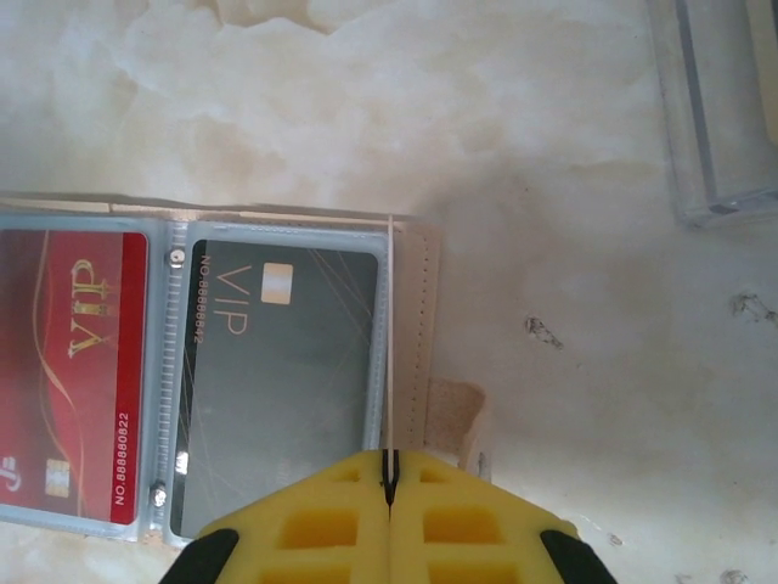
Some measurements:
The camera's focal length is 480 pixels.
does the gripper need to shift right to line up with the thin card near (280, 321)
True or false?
False.
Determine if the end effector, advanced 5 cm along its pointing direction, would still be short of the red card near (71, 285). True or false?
True.
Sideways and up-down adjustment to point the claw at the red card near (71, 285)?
Left: 9.7 cm, up: 1.3 cm.
